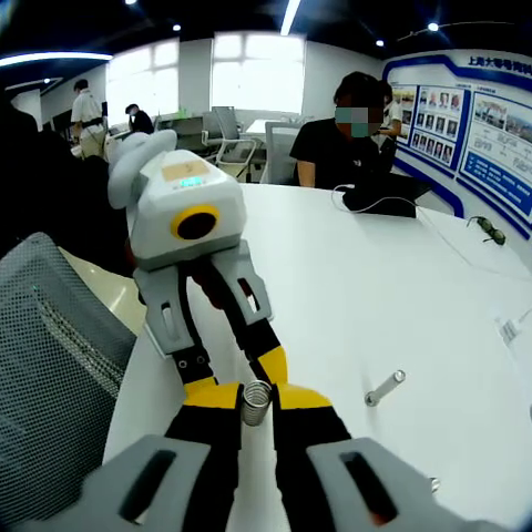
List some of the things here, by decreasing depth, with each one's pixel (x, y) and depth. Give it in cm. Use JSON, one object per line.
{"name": "gray mesh chair", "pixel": [212, 136], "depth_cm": 336.9}
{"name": "gray mesh chair", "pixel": [236, 151], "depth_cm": 208.7}
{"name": "gray mesh chair", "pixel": [280, 136], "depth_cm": 101.7}
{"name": "black laptop", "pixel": [390, 194], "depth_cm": 50.3}
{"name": "silver metal bolt", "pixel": [372, 398], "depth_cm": 18.4}

